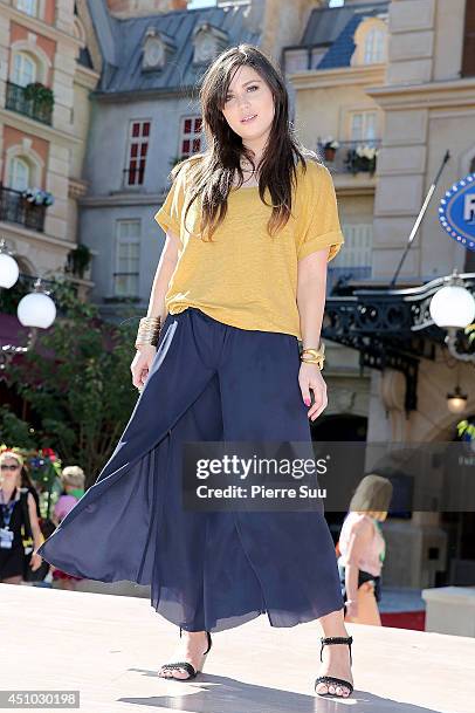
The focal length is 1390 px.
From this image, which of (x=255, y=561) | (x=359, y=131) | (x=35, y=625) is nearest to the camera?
(x=255, y=561)

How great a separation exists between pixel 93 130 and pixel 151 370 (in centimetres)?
3018

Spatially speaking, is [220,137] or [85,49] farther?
[85,49]

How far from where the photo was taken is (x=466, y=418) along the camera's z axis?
2206cm

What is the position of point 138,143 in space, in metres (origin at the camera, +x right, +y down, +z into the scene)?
(-2.33, -5.03, 32.91)

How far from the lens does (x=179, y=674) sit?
4031 millimetres

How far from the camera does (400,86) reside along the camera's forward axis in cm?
2125

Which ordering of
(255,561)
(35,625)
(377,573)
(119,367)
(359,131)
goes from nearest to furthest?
(255,561), (35,625), (377,573), (119,367), (359,131)

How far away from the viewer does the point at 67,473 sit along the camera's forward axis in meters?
11.8

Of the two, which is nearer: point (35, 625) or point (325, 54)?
point (35, 625)

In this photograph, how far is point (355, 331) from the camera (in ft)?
63.3

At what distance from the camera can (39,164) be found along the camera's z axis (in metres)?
29.8

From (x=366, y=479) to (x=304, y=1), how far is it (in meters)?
25.5

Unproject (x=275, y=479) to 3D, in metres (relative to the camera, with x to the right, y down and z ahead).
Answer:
(0.11, 0.35, 3.96)

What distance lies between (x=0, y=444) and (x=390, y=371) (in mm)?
6578

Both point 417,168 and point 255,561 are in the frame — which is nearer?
point 255,561

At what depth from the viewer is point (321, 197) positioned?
13.5ft

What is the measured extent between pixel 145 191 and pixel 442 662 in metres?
28.3

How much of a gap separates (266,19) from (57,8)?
4768 millimetres

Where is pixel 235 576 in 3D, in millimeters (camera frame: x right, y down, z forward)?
(-5, 616, 3904)

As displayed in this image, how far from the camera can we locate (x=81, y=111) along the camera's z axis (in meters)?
33.3

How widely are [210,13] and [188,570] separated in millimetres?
31647

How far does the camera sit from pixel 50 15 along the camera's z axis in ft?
97.9
